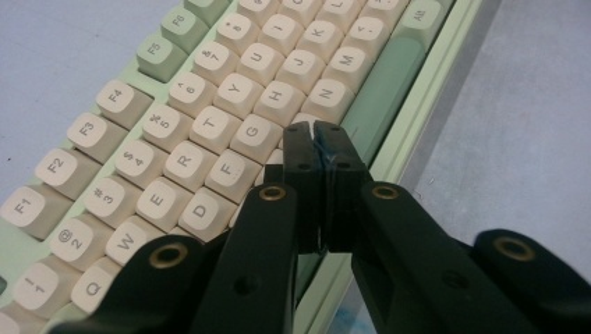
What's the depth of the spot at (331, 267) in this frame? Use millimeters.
I'd estimate 107 mm.
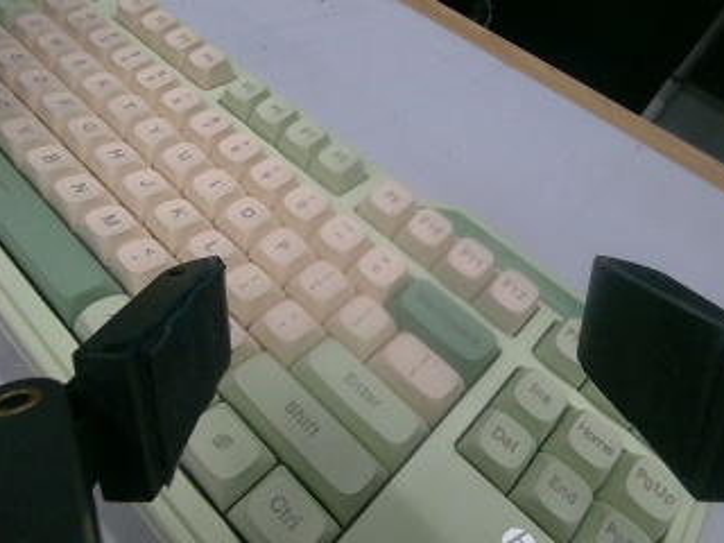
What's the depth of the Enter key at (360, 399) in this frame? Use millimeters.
I'd estimate 139 mm.
